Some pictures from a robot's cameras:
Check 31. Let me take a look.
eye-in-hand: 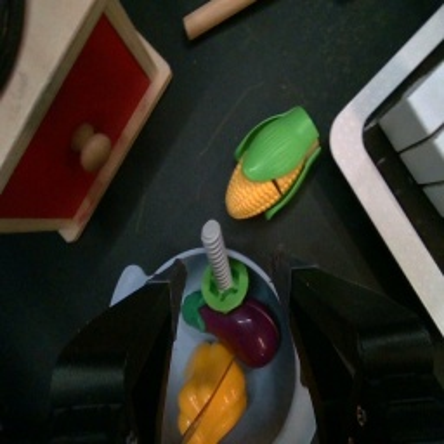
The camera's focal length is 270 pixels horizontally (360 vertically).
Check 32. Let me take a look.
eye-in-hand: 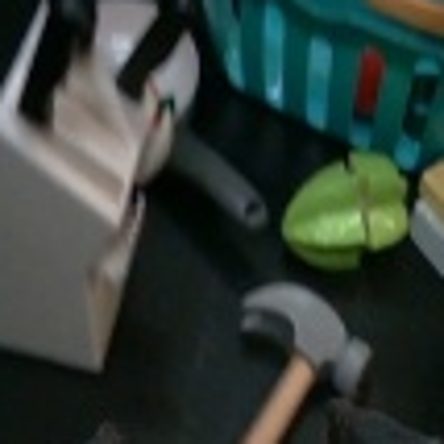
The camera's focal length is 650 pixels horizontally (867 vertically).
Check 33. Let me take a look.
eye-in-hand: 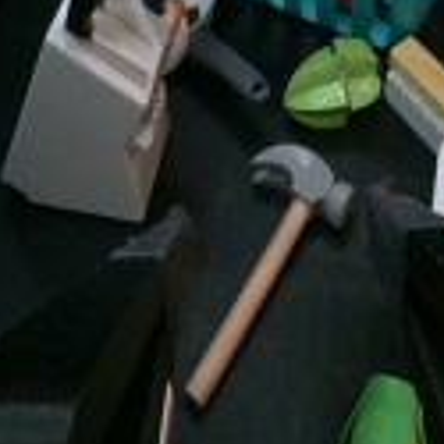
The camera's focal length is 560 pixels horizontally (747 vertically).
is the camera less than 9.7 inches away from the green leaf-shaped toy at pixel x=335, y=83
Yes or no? No.
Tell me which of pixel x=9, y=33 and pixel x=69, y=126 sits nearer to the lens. That would be pixel x=69, y=126.
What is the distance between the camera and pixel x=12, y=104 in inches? Around 16.6 inches.
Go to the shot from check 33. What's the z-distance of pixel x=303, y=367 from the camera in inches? I'd estimate 13.0 inches.
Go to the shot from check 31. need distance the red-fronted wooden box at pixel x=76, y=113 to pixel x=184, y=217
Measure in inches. ~3.8 inches
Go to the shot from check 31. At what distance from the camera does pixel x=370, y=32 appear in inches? The camera is 8.2 inches from pixel x=370, y=32.
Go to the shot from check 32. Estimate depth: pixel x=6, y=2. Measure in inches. About 18.7 inches.
